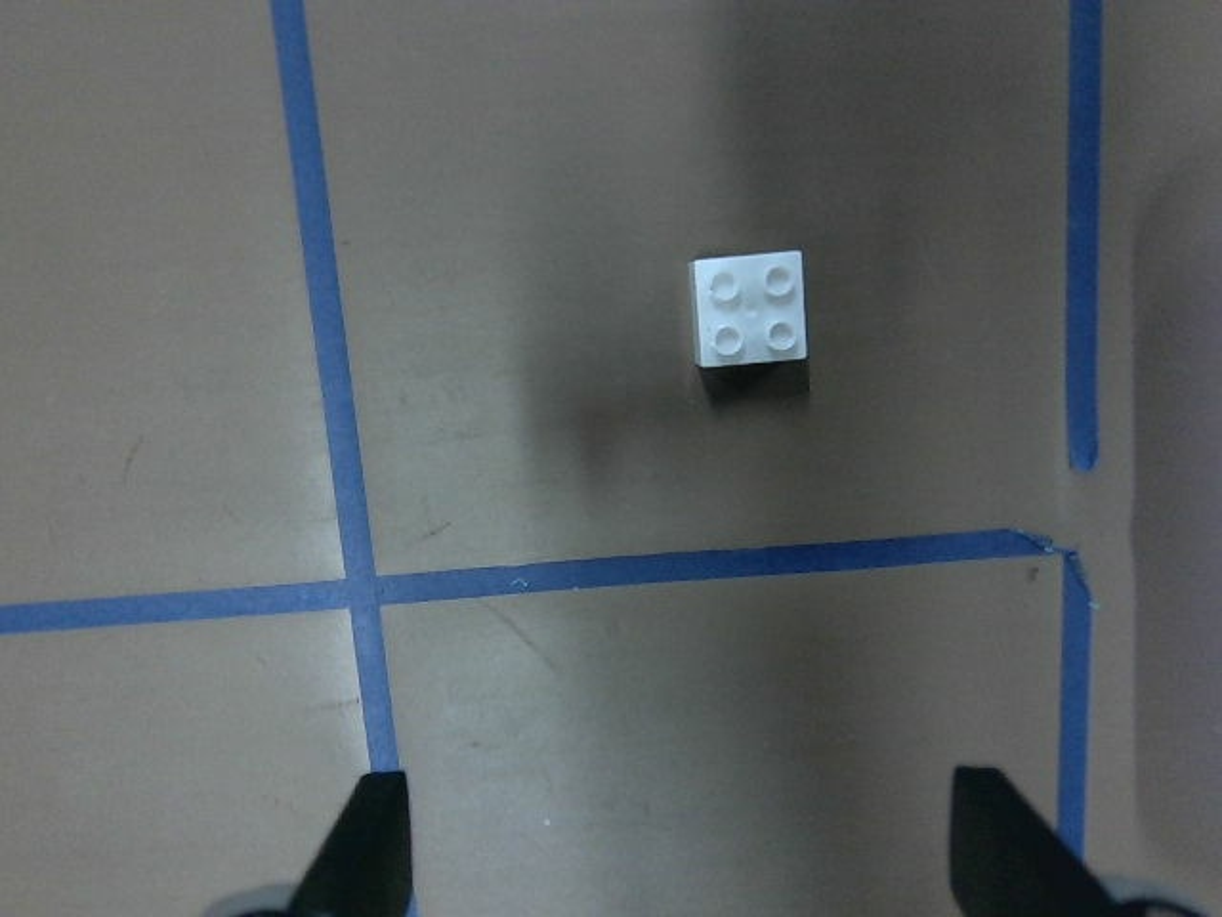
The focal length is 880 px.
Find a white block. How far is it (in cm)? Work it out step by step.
Location: (749, 306)
Endpoints: (694, 312), (803, 305)
Size in the image = √((803 - 694)² + (312 - 305)²) = 109 px
True size ≈ 3.2 cm
Depth = focal length × true size / size in the image = 880 × 3.2 / 109 = 25.8 cm
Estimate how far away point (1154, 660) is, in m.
0.304
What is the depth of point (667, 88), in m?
0.272
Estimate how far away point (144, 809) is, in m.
0.315
